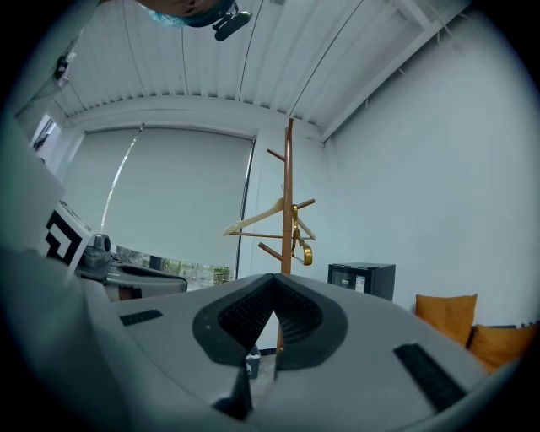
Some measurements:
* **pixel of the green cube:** not in the image
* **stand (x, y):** (289, 195)
